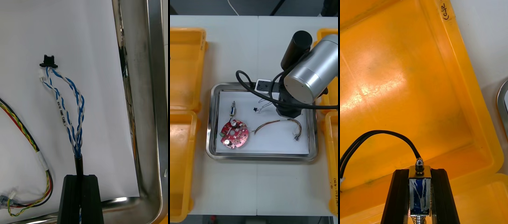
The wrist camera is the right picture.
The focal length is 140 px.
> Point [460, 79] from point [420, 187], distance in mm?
Roughly 136 millimeters in a straight line.
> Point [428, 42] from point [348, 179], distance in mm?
Roughly 311 millimeters in a straight line.
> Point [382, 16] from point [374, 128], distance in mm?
Roughly 189 millimeters in a straight line.
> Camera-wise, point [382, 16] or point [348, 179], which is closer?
Point [382, 16] sits closer.
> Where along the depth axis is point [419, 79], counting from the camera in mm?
235 millimeters.
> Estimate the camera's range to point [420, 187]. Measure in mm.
Its depth is about 89 millimeters.
